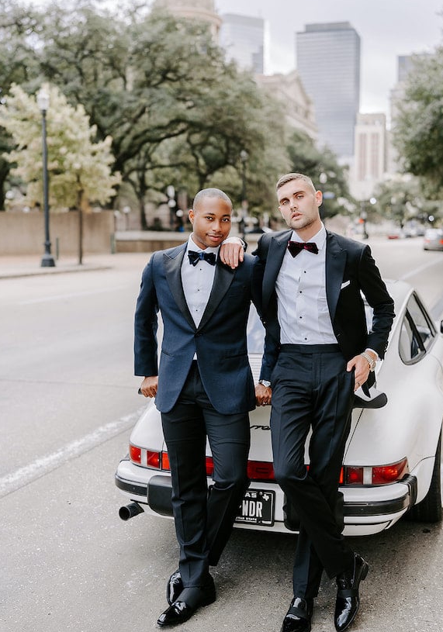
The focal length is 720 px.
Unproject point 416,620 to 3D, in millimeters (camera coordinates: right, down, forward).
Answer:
(830, 1299, 3104)

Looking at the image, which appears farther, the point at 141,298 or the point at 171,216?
the point at 171,216

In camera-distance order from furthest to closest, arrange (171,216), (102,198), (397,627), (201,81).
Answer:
(171,216)
(201,81)
(102,198)
(397,627)

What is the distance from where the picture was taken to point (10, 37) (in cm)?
3748

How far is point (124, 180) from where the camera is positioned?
4684cm

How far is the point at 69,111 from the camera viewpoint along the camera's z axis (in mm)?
30216

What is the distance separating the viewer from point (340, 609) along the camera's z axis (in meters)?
3.08

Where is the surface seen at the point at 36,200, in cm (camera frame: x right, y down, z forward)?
(-800, -499, 3107)

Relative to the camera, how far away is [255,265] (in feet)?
10.7

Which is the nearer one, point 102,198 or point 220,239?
point 220,239

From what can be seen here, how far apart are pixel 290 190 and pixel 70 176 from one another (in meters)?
27.8

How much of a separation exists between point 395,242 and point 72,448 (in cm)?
6420

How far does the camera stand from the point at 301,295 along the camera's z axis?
314cm

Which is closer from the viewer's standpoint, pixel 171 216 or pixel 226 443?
pixel 226 443

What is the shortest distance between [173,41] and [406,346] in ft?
115

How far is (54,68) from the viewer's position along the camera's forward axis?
36913mm

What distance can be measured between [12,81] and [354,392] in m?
39.0

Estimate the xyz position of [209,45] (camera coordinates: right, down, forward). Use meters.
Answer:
(-0.65, -14.23, 37.60)

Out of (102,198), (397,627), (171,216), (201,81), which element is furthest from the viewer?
(171,216)

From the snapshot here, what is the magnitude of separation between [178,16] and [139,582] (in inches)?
1561

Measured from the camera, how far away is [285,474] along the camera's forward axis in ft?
9.74

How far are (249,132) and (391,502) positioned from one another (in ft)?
124

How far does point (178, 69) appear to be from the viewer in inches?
1488
